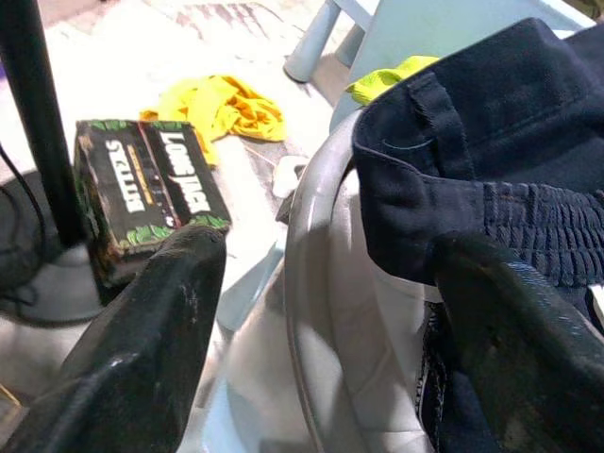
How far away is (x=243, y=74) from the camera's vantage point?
42.30 inches

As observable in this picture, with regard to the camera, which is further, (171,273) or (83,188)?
(83,188)

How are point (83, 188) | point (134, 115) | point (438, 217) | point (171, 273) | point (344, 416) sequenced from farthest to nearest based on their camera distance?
point (134, 115), point (83, 188), point (344, 416), point (438, 217), point (171, 273)

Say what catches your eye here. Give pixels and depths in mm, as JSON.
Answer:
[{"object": "round basin", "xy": [307, 274], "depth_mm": 147}]

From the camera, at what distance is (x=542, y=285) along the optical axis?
0.224 feet

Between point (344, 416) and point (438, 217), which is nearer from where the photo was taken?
point (438, 217)

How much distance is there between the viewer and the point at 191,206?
0.657 meters

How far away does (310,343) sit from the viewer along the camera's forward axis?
0.441ft

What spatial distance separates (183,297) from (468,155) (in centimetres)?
9.6

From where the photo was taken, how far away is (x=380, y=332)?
123mm

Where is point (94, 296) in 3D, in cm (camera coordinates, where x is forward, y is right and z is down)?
(65.8, -36.3, 12.2)

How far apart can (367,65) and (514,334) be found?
0.305m

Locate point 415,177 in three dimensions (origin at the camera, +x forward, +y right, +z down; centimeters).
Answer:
(10.2, 2.9, -1.3)

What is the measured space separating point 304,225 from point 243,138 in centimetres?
86.8

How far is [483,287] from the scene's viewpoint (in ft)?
0.247

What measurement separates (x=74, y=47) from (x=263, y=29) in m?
0.542

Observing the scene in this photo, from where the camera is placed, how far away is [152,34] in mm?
994

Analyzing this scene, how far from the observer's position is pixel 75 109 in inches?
32.38
